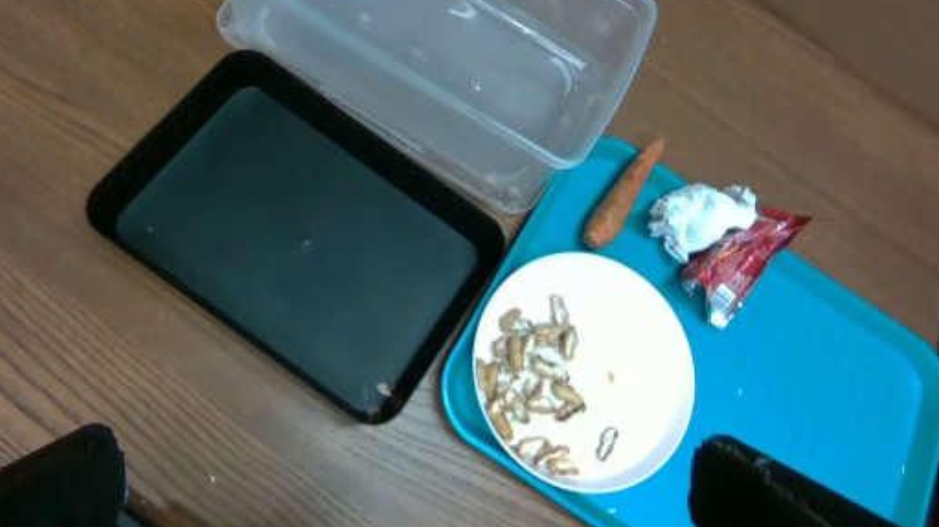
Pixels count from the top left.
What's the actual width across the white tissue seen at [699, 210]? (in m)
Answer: Approximately 0.052m.
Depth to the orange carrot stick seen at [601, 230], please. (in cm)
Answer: Approximately 50.1cm.
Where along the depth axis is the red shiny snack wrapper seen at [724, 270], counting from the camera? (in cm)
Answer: Approximately 51.1cm.
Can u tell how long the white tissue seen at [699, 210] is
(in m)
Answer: Approximately 0.086m.
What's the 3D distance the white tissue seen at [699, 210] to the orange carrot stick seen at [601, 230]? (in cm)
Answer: Approximately 8.9cm.
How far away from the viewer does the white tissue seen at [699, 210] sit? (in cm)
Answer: Approximately 50.9cm.
